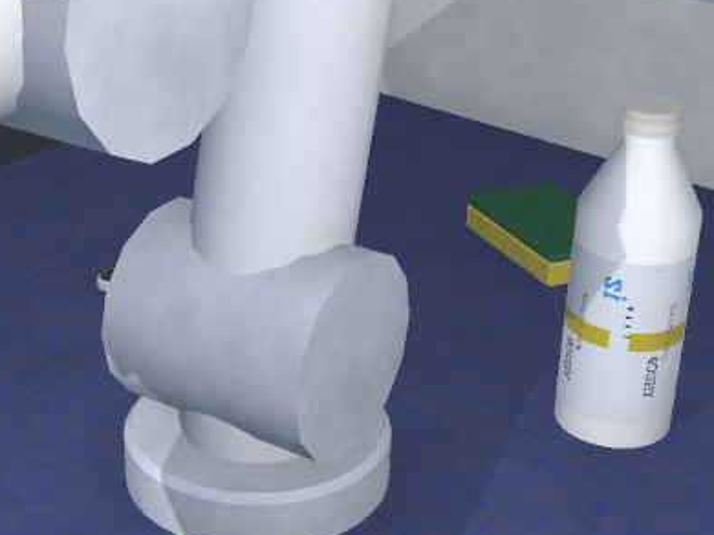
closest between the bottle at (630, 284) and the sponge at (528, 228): the bottle
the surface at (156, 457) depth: 71.8 cm
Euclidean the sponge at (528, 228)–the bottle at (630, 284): 24.5 cm
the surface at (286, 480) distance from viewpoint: 70.4 cm
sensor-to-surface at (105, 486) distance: 75.3 cm
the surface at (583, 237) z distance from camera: 77.0 cm
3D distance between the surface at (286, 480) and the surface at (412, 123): 59.1 cm
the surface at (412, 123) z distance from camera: 124.4 cm
